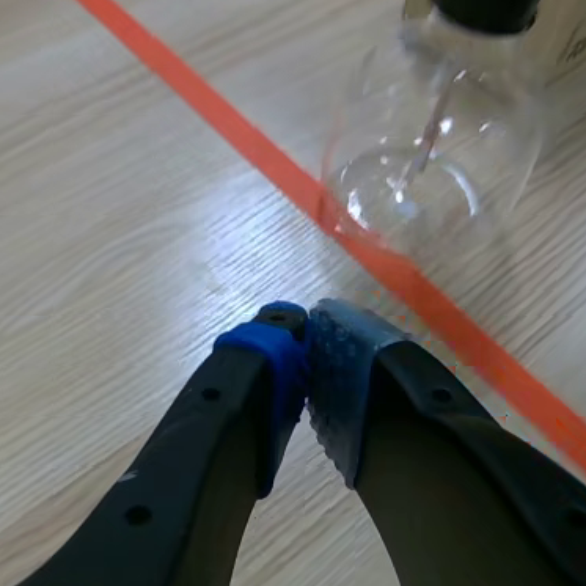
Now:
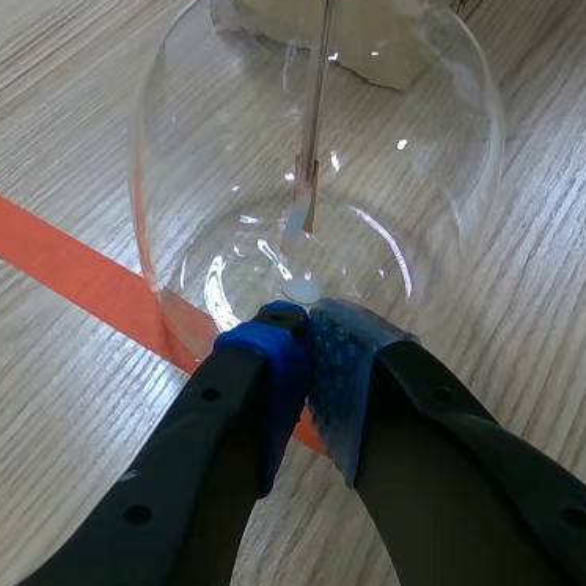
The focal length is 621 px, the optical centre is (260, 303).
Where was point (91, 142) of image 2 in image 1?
[297, 89]
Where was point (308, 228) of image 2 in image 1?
[421, 174]
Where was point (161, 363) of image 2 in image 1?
[313, 226]
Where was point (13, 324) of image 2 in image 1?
[232, 183]
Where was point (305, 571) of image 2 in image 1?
hidden
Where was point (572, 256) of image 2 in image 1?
out of view
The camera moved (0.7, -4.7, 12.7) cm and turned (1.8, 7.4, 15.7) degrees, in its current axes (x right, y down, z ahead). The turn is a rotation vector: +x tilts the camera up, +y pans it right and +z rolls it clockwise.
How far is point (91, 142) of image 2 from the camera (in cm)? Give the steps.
Match in image 1: (297, 89)
Lens distortion: small
With the camera's turn undone = (297, 89) rotated by (-1.8, -7.4, -15.7) degrees = (161, 118)
Parallax in x = 161 - 91 = 70 px
Pixels from centre = 161 - 260 = -99 px
Depth = (focal length * move right - pixels from centre * move ahead) / parallax = (621 * 0.7 - (-99) * 12.7) / 70 = (434.7 - (-1257.3)) / 70 = 1692 / 70 = 24.2 cm
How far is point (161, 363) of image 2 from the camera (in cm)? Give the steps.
Match in image 1: (313, 226)
Lens distortion: small
With the camera's turn undone = (313, 226) rotated by (-1.8, -7.4, -15.7) degrees = (214, 245)
Parallax in y = 245 - 363 = -118 px
Pixels from centre = 245 - 303 = -58 px
Depth = (focal length * move down - pixels from centre * move ahead) / parallax = (621 * (-4.7) - (-58) * 12.7) / (-118) = (-2918.7 - (-736.6)) / (-118) = -2182.1 / (-118) = 18.5 cm
